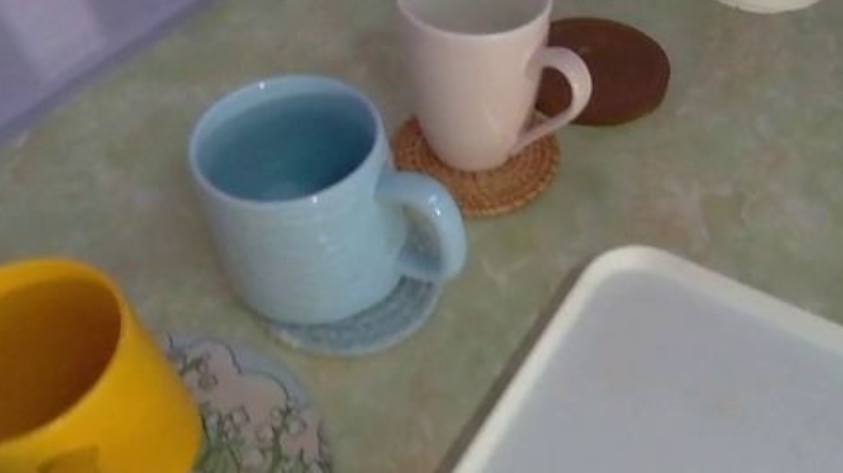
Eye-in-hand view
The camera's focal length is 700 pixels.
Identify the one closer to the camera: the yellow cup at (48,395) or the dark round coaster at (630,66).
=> The yellow cup
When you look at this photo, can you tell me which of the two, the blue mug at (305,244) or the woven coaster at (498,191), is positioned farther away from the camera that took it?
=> The woven coaster
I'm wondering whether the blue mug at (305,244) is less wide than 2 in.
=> No
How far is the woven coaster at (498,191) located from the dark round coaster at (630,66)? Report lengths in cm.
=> 15.1 cm
